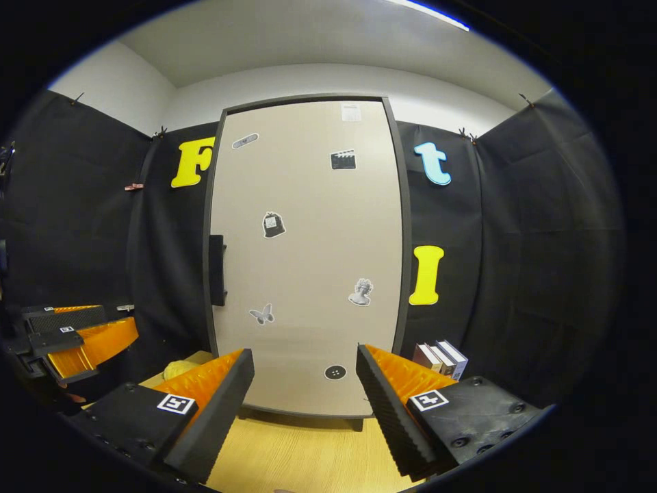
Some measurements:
**distance from camera to point x=263, y=336? Answer in a sentence.**
Point x=263, y=336 is at a depth of 37.8 cm.

**Is it the case that point x=462, y=343 is closer to the camera than point x=378, y=185? Write 1 for yes and 0 for no.**
0

**Would you say point x=417, y=292 sits under 61 cm away from the camera? Write 1 for yes and 0 for no.**
0

**Tell me how far into the scene point x=133, y=313 sits, measured from the camera. Answer in a sentence.**
The estimated depth of point x=133, y=313 from the camera is 81.9 cm.

**How far is point x=378, y=185 from point x=263, y=336? Answer in a sentence.**
The distance of point x=378, y=185 from point x=263, y=336 is about 37.8 cm.

**What is the distance between the camera and point x=159, y=315? Answer in a sentence.**
The distance between the lens and point x=159, y=315 is 91.2 cm.

